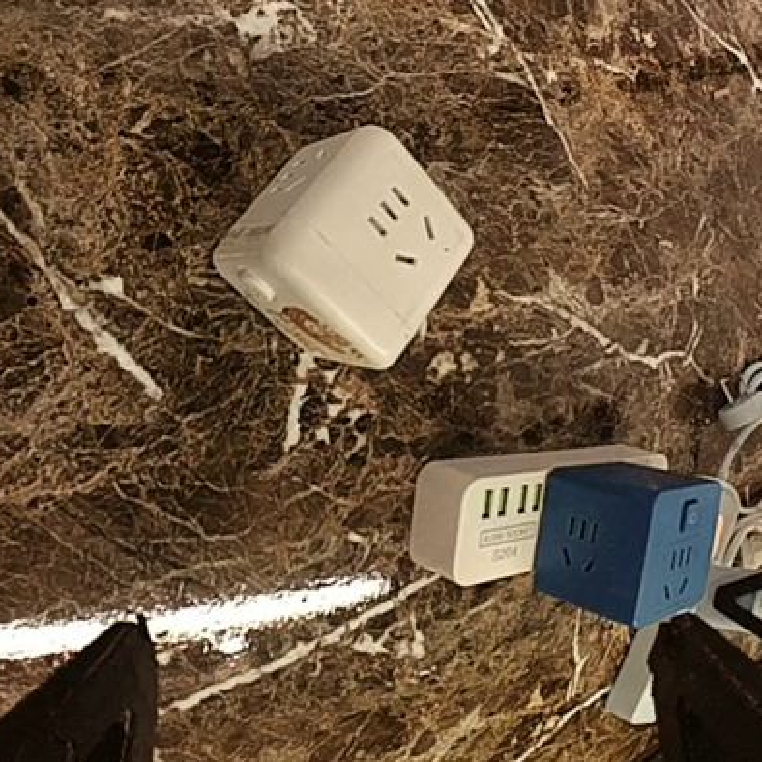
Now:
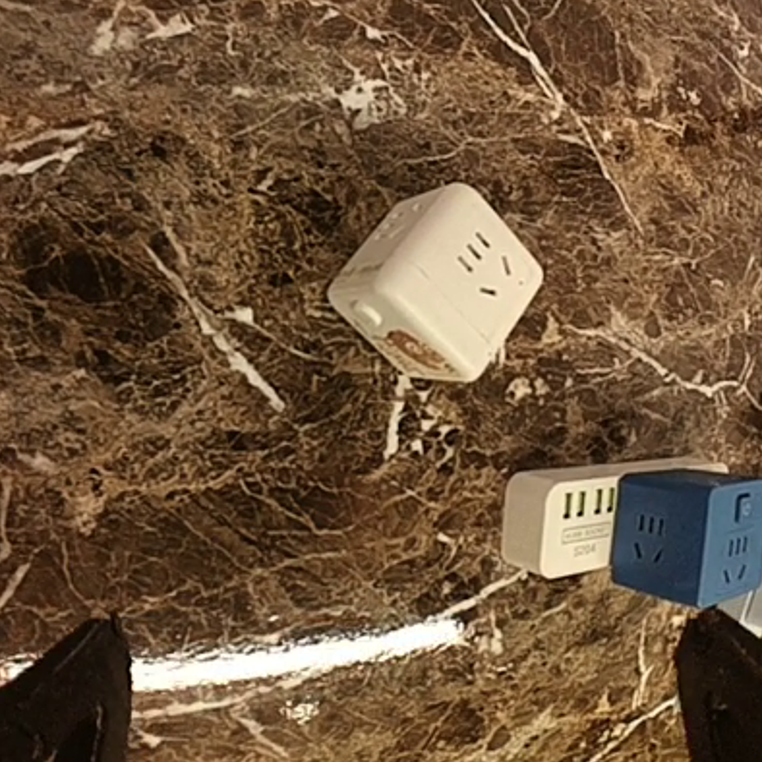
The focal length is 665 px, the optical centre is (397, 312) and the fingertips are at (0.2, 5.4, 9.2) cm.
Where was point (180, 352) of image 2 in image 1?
[37, 333]
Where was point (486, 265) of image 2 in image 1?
[403, 228]
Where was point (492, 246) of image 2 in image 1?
[411, 204]
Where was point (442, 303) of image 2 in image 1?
[347, 275]
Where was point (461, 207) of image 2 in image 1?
[374, 157]
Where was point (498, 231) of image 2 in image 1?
[419, 184]
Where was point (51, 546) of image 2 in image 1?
out of view
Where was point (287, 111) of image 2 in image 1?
[170, 37]
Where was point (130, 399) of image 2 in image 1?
out of view
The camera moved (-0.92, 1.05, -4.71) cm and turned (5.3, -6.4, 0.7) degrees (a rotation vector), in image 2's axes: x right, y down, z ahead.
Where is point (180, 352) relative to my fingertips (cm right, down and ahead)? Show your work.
In image 1: (37, 333)
Lens distortion: too large to triangulate
Depth ≈ 24.8 cm
Right of the camera ≈ -8.4 cm
Down from the camera ≈ 1.6 cm
From the fingertips = (right, down, depth) - fingertips = (-8.4, 1.6, 24.8) - (0.2, 5.4, 9.2) = (-8.6, -3.8, 15.6) cm
If I closed now, would that point be between the fingertips? no
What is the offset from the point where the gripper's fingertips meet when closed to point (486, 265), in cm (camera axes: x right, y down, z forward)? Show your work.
In image 1: (403, 228)
Lens distortion: small
Without the rotation = (403, 228) rotated by (-5.3, 6.4, -0.7) degrees = (477, 289)
Shift in y = 289 - 265 = 24 px
Pixels from centre = 289 - 312 = -23 px
Depth = (focal length * move down - pixels from centre * move ahead) / shift = (665 * 1.05 - (-23) * (-4.71)) / 24 = (698.25 - 108.33) / 24 = 589.92 / 24 = 24.6 cm
Right of the camera = (x - centre x) * depth / focal length = (486 - 397) * 24.6 / 665 = 3.3 cm
Down from the camera = (y - centre y) * depth / focal length = (265 - 312) * 24.6 / 665 = -1.7 cm
From the fingertips = (right, down, depth) - fingertips = (3.3, -1.7, 24.6) - (0.2, 5.4, 9.2) = (3.1, -7.1, 15.4) cm
If I closed now, would that point be between the fingertips? no
